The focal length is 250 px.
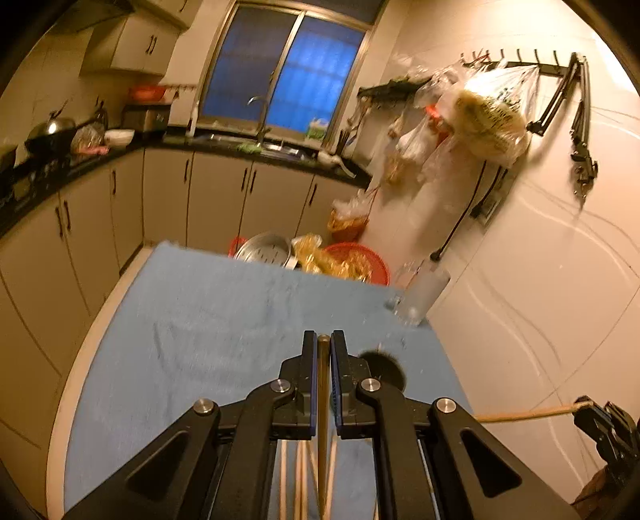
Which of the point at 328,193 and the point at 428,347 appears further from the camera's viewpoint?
the point at 328,193

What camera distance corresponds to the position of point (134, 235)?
1.28 metres

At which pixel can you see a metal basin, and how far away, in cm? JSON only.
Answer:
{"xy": [266, 248], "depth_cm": 95.3}

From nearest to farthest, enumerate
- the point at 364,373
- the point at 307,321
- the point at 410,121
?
the point at 364,373 → the point at 307,321 → the point at 410,121

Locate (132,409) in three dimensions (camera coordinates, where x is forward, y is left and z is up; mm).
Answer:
(219, 252, -180)

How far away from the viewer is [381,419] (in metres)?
0.07

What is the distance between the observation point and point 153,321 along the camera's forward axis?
34.4 cm

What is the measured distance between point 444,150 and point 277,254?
0.69 metres

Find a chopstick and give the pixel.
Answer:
[322, 400]

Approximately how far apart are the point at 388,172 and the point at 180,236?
53.89 inches

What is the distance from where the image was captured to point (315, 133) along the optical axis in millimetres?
1685

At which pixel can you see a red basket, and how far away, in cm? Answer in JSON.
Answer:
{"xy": [360, 262], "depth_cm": 103.9}

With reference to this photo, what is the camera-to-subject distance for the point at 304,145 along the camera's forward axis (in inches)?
68.08

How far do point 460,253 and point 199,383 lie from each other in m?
0.75

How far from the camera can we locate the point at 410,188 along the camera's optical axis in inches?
38.84

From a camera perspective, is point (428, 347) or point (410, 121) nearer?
point (428, 347)

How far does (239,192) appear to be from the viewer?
4.465ft

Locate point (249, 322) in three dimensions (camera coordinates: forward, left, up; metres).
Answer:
(0.424, 0.126, -0.085)

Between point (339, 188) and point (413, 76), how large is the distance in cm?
80.9

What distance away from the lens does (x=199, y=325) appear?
37.8 centimetres
